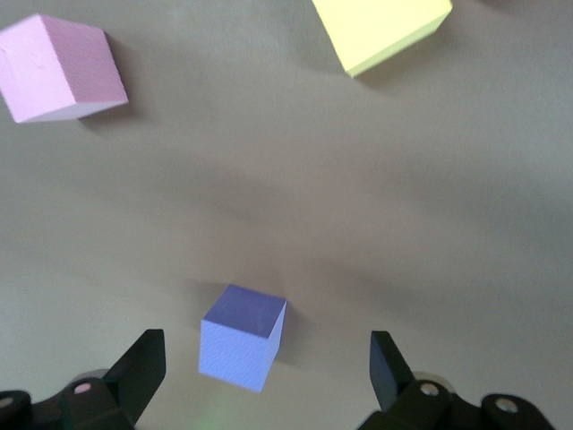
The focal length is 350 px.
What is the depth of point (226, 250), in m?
0.330
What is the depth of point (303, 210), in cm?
30.0
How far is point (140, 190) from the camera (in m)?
0.328
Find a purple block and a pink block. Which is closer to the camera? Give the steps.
Purple block: at (242, 327), depth ≈ 29.0 cm
Pink block: at (58, 71), depth ≈ 24.5 cm
Depths: 24.5 < 29.0
Closer to the camera: pink block
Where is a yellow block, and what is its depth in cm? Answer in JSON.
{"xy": [369, 30], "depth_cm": 19.1}
